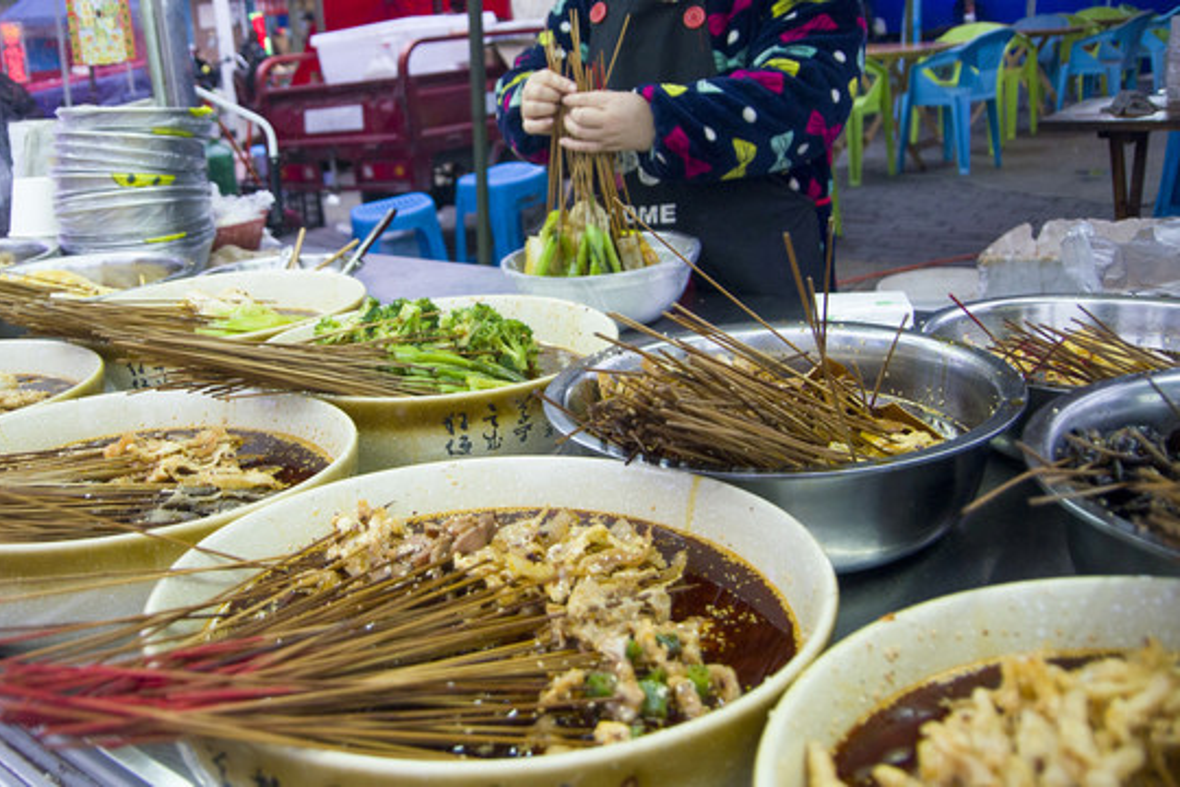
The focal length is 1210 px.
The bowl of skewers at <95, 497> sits 88.4 cm from the camera.
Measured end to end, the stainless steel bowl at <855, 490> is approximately 28.5 cm.
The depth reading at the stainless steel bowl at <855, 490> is 74.9 cm.
